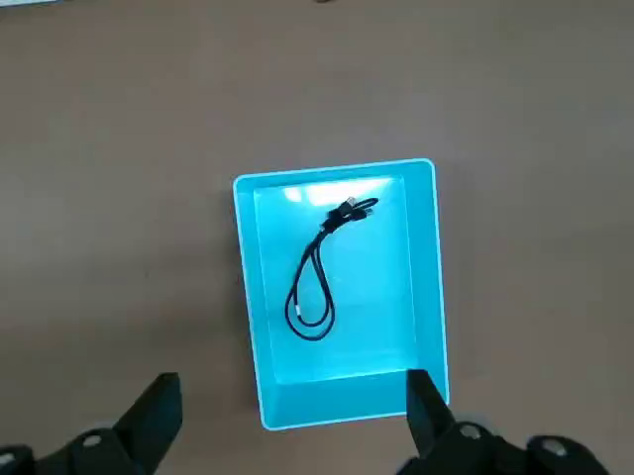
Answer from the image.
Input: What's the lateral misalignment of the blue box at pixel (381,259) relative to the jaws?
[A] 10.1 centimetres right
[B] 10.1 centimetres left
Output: A
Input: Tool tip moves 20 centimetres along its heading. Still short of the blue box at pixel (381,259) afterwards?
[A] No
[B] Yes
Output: B
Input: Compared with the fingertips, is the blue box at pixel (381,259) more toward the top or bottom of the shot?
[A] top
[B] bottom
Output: A
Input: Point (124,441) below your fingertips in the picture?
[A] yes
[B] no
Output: A
